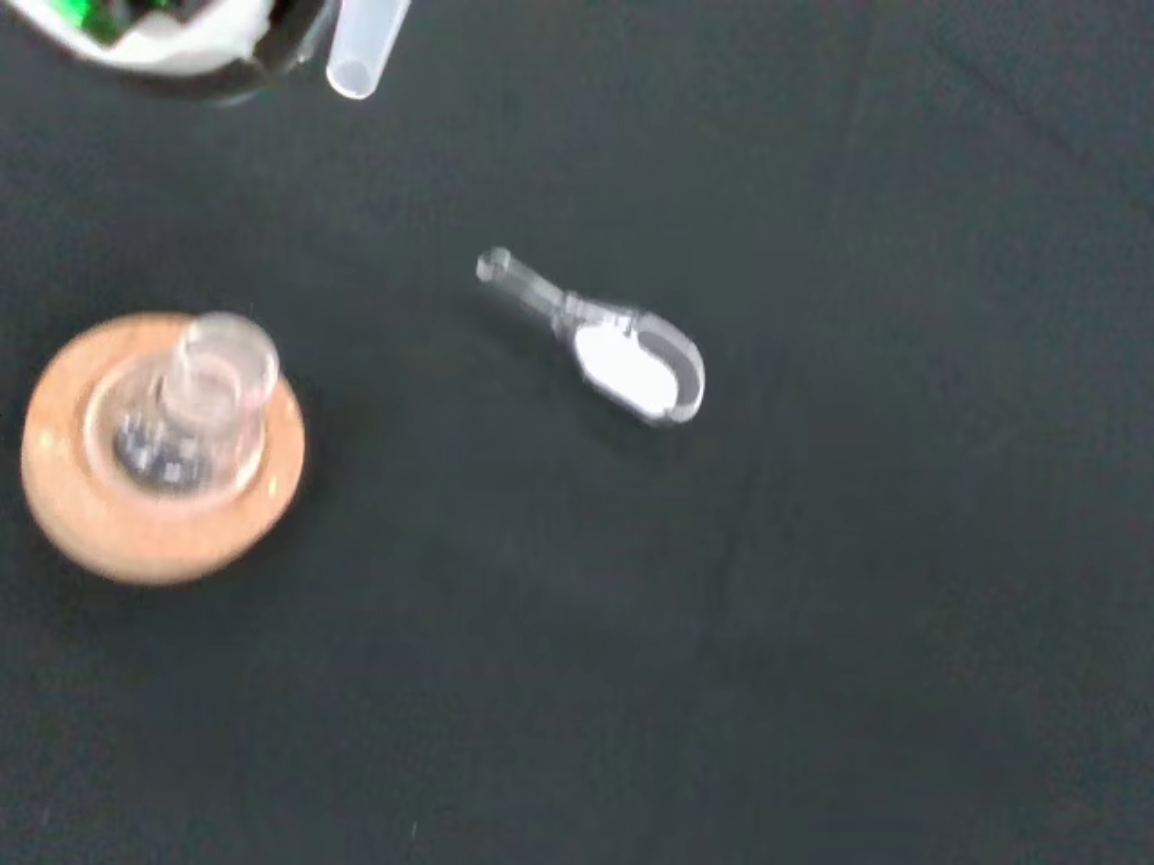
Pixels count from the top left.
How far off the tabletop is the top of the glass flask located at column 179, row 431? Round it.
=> approximately 8 cm
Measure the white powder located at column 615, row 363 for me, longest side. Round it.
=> approximately 5 cm
